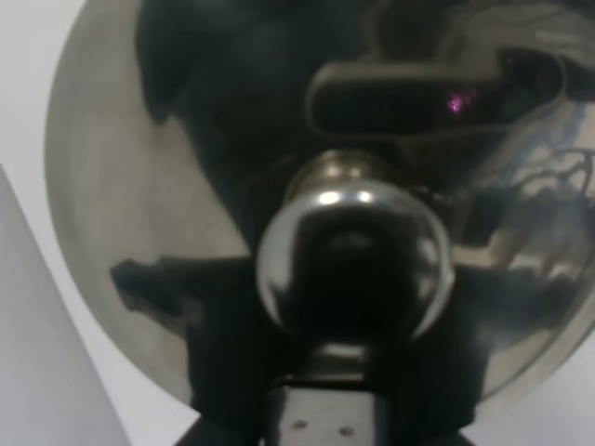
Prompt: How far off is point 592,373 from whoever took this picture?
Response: About 18.2 cm.

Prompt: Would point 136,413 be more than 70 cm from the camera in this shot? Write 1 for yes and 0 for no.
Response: 0

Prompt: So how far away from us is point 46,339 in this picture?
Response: It's 33.3 cm away.

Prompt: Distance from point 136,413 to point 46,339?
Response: roughly 7.0 cm

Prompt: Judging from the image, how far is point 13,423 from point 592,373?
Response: About 30.8 cm.

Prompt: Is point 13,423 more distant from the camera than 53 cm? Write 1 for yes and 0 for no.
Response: 0

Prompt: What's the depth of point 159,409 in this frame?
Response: Its depth is about 30.5 cm.

